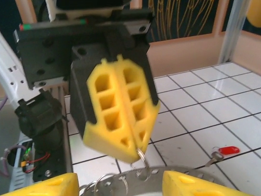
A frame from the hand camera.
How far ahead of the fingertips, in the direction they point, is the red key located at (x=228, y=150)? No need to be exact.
28 centimetres
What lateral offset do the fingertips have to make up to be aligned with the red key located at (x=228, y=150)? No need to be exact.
right: 25 centimetres
